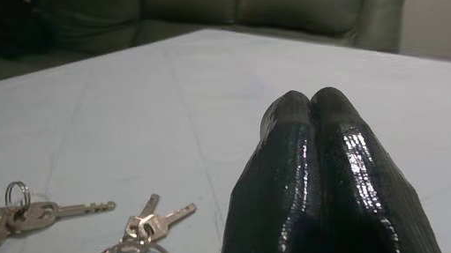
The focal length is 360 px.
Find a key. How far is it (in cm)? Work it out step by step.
Location: (153, 226)
Edges: (138, 233), (194, 212)
Apparent span = √((194 - 138)² + (233 - 212)²) = 60 px
True span ≈ 3.5 cm
Distance = focal length · true span / apparent span = 360 · 3.5 / 60 = 21.0 cm
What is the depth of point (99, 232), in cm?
20.6
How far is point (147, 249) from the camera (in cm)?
19.5
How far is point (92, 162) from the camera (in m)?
0.272
